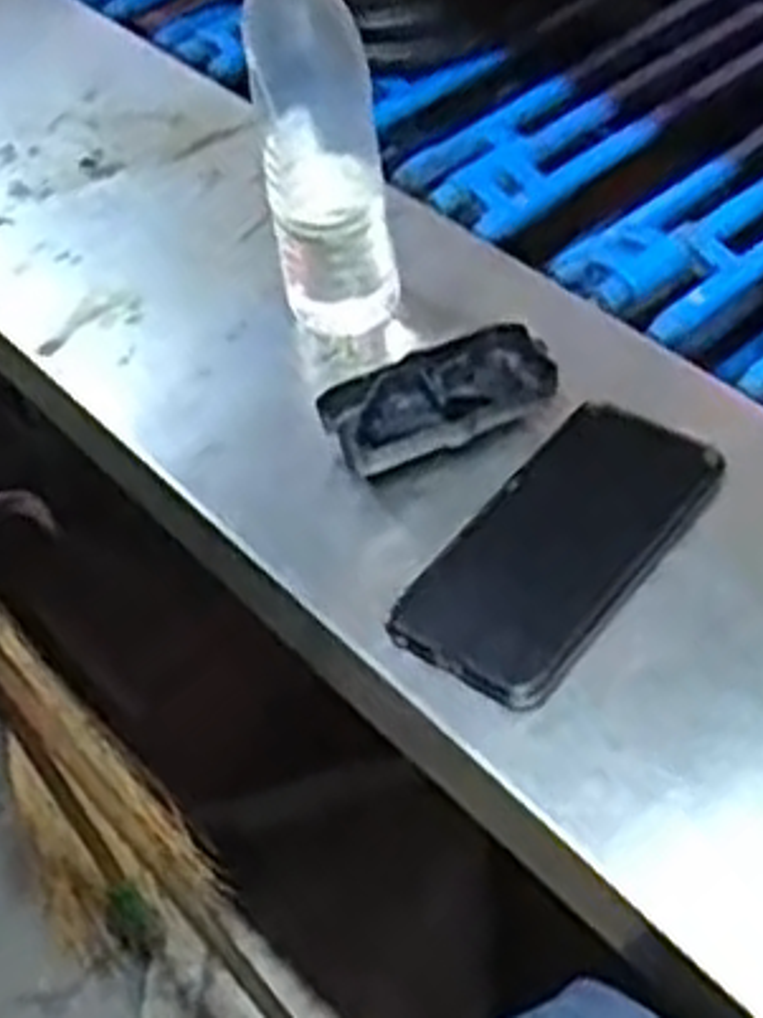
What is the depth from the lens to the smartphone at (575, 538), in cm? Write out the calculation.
Edge pixels: (664, 426), (455, 677)
Physical size across the line of sight ≈ 14.2 cm
Size in the image = √((664 - 455)² + (677 - 426)²) = 327 px
Focal length ≈ 1490 px
Depth = focal length · physical size / size in the image = 1490 · 14.2 / 327 = 64.7 cm
